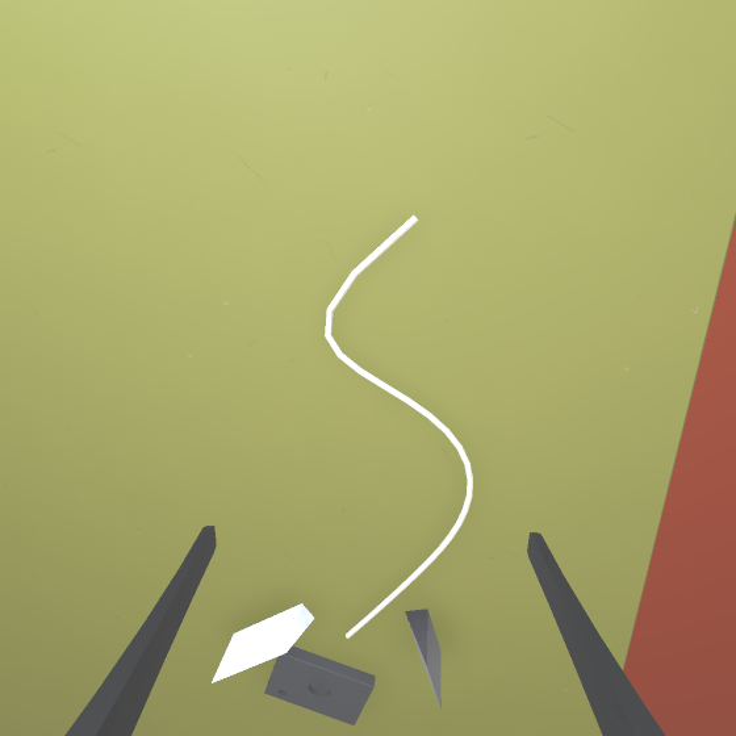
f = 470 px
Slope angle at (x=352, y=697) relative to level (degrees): 0
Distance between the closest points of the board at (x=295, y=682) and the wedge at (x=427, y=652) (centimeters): 5.9
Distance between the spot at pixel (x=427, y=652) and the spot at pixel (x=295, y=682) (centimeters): 17.1
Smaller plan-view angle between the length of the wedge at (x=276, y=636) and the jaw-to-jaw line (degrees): 35
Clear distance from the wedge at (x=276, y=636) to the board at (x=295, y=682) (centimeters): 1.2
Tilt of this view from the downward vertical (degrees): 22
